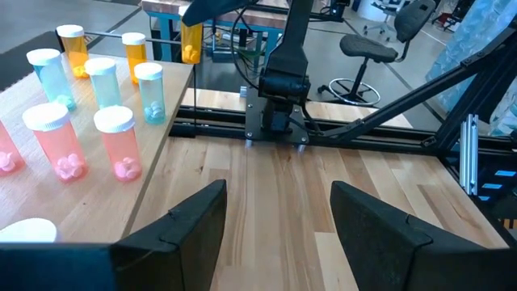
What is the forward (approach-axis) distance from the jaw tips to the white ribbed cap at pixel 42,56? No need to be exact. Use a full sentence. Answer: To be level with the white ribbed cap at pixel 42,56, the gripper must still advance 17 cm.
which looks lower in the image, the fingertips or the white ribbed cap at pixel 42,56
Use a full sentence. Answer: The fingertips are lower in the image.
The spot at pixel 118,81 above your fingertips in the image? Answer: Yes.
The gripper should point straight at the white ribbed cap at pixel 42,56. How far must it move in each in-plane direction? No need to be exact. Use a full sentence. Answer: The gripper is lined up with the white ribbed cap at pixel 42,56 once it moves 23 cm left and 5 cm up.
